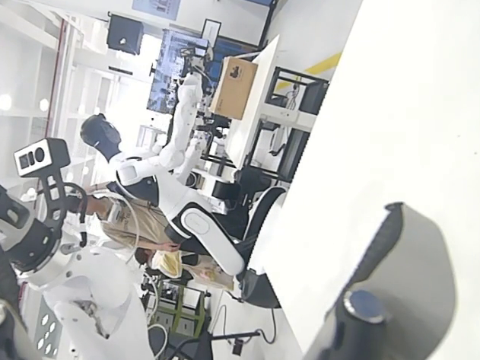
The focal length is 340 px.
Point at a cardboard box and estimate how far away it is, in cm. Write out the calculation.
Pixel: (237, 77)
Edges: (226, 116), (241, 59)
Size in pixels = √((241 - 226)² + (116 - 59)²) = 59 px
Actual size ≈ 29.6 cm
Depth = focal length · actual size / size in pixels = 340 · 29.6 / 59 = 170.6 cm
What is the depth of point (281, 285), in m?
0.615
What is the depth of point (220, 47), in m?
4.477
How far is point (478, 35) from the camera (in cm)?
27.7
